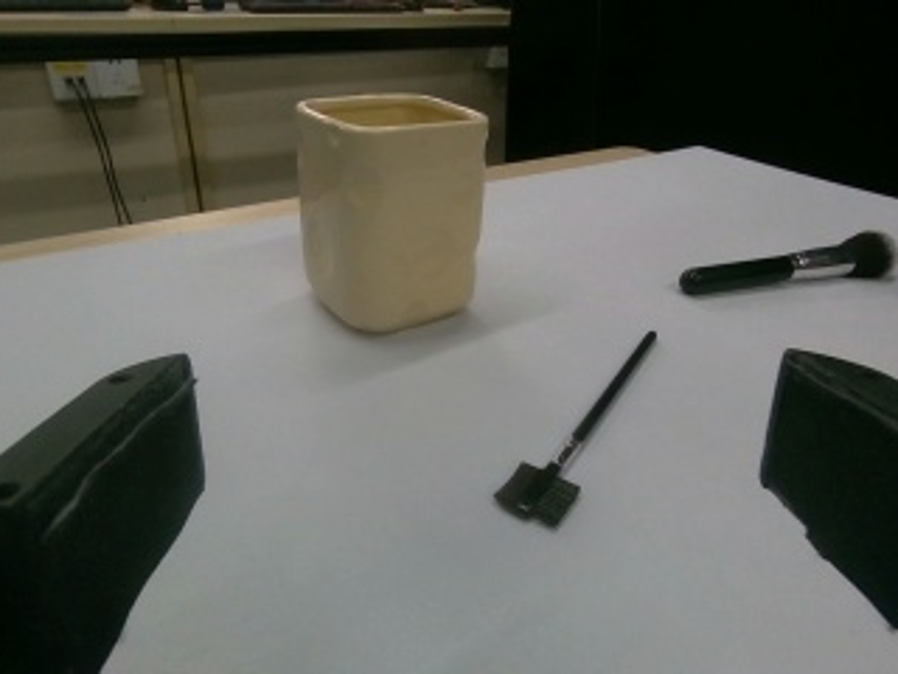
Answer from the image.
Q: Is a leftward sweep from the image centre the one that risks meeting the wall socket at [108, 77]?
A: Yes
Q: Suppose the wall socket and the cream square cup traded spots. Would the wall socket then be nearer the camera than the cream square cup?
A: Yes
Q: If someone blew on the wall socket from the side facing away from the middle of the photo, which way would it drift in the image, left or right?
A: Right
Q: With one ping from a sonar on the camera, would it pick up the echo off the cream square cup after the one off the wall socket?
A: No
